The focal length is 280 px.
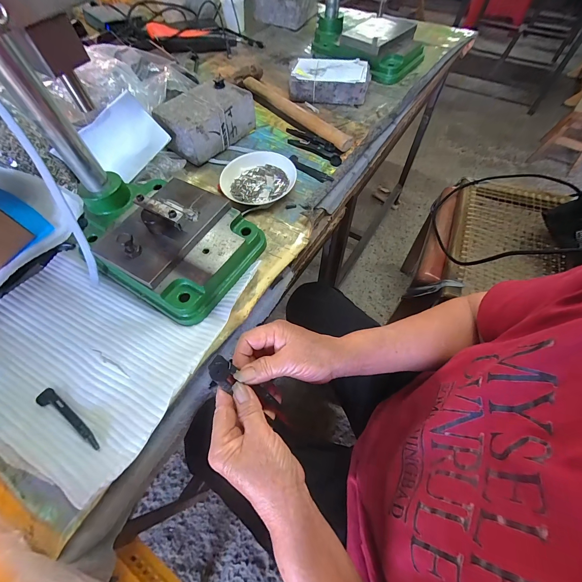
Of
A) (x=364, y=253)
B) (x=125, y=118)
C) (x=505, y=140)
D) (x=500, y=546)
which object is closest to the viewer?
(x=500, y=546)

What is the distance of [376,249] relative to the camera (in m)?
1.055

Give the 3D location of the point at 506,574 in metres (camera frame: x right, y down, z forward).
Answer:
(0.114, 0.150, 0.150)

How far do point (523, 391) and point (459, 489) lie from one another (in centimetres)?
8.4

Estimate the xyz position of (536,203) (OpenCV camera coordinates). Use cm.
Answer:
(50.1, -17.9, 57.8)

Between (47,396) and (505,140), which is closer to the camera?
(47,396)

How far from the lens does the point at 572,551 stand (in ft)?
0.441

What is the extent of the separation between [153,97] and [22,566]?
0.609 m

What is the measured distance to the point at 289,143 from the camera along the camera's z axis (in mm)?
507

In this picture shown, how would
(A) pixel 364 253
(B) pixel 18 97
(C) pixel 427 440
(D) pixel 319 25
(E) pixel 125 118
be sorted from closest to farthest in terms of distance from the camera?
(C) pixel 427 440, (B) pixel 18 97, (E) pixel 125 118, (D) pixel 319 25, (A) pixel 364 253

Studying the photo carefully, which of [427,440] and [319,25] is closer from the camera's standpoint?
[427,440]

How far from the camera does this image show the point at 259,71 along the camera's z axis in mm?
582

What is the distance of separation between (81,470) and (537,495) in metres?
0.347

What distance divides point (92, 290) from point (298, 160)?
370mm

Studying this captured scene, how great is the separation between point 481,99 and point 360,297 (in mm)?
1216

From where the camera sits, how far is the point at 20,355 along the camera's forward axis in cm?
32.1

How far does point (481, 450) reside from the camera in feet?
0.681

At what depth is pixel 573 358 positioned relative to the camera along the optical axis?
0.179 metres

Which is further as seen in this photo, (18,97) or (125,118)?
(125,118)

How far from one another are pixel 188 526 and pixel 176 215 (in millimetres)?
737

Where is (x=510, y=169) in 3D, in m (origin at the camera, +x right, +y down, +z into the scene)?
(0.892, -0.493, 1.152)

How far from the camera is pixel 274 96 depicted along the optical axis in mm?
551

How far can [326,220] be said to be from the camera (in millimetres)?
438
